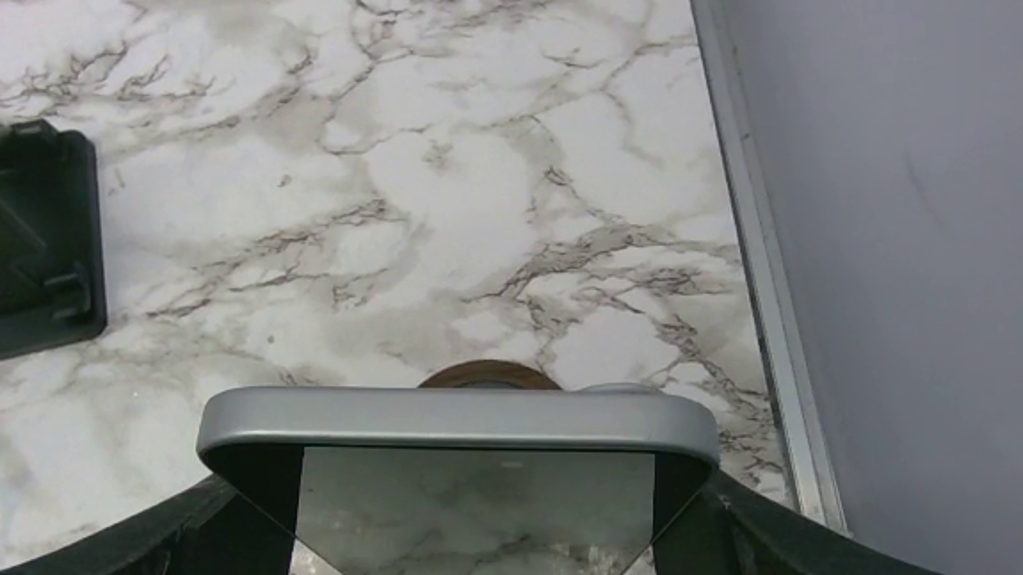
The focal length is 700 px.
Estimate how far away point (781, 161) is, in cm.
36.4
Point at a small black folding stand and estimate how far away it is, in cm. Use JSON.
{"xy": [54, 298], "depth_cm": 32.1}
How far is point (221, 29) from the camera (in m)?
0.38
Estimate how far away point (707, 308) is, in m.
0.33
